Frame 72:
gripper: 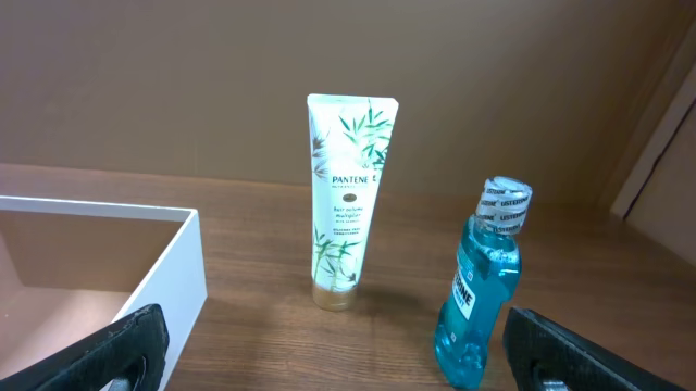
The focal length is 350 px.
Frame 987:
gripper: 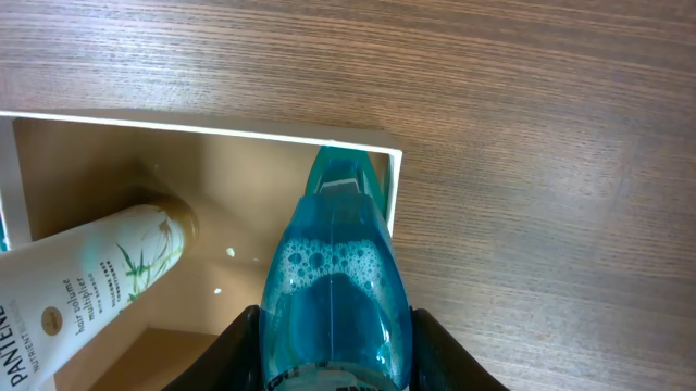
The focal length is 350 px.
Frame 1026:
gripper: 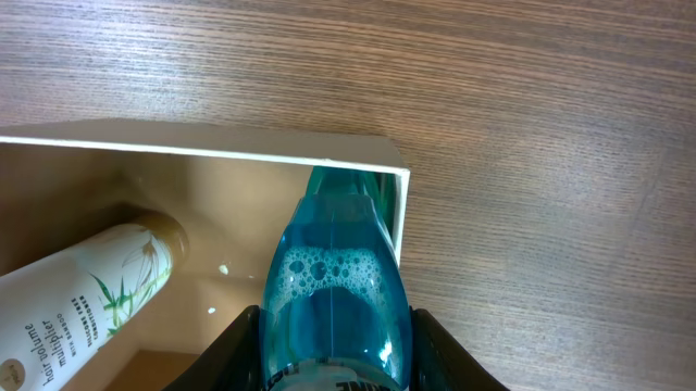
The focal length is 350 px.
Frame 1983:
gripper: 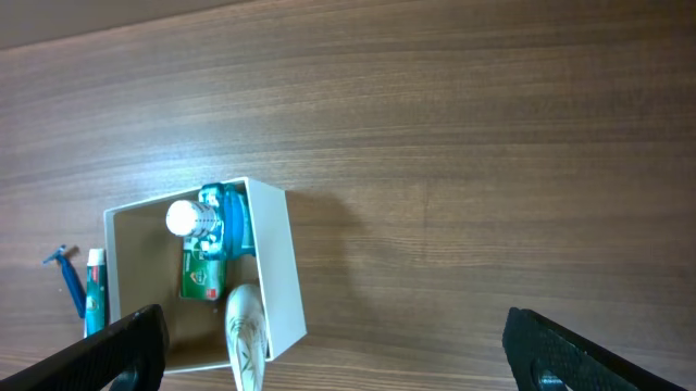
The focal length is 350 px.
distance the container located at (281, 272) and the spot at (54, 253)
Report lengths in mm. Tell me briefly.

390 mm or so.

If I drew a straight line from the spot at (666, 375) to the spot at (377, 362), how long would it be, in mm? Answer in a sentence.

That's roughly 290 mm.

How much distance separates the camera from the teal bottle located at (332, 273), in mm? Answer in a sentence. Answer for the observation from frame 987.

The teal bottle located at (332, 273) sits about 76 mm away.

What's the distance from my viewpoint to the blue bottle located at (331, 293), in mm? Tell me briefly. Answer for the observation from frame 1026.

74 mm, roughly.

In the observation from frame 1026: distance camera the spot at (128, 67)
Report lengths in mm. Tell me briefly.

Roughly 224 mm.

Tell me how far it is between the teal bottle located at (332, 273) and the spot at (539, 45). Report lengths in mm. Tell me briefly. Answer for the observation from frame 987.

Estimated: 233 mm.

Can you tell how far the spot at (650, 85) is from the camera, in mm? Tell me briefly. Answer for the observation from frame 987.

Maybe 233 mm.

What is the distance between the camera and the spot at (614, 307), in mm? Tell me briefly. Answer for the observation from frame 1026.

Approximately 253 mm.

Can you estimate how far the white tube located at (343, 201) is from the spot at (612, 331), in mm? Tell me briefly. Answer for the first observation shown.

321 mm or so.

